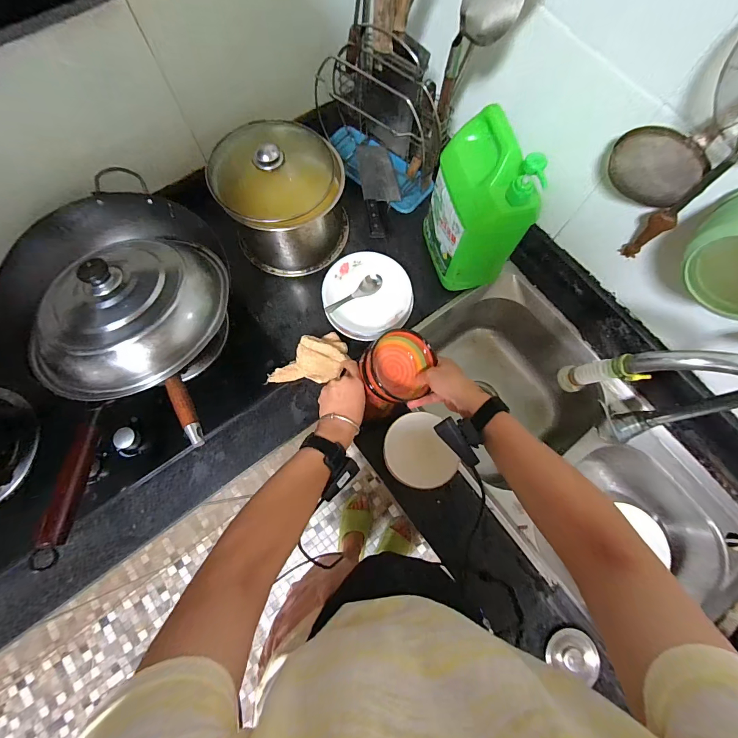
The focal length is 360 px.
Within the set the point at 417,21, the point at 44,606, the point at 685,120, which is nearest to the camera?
the point at 685,120

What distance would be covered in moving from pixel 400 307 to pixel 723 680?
1.993 feet

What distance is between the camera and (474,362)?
945mm

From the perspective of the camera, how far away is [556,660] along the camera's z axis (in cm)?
58.3

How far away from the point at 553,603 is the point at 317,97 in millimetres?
1042

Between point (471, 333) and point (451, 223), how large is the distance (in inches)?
13.99

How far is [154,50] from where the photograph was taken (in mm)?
586

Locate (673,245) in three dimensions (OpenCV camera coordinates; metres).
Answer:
(0.484, -0.197, 0.574)

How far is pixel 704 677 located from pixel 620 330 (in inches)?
25.26

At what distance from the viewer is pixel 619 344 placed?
28.96 inches

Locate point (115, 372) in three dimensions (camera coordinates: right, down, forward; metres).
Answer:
(-0.399, 0.005, 0.569)

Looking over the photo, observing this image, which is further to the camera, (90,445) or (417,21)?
(417,21)

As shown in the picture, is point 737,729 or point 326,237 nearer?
point 737,729

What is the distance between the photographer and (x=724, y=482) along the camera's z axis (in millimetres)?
683

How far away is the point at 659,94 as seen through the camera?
0.49 meters

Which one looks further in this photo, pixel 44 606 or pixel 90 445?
pixel 44 606

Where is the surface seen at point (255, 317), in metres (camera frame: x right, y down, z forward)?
(-0.236, -0.106, 0.751)

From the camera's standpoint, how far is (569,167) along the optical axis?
0.65 m

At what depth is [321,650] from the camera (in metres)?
0.30

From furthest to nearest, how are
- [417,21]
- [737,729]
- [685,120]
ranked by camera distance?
[417,21] > [685,120] > [737,729]

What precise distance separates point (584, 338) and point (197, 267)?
0.77 m

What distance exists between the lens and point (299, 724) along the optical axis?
0.22 m

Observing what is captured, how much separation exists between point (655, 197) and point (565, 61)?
0.845 feet
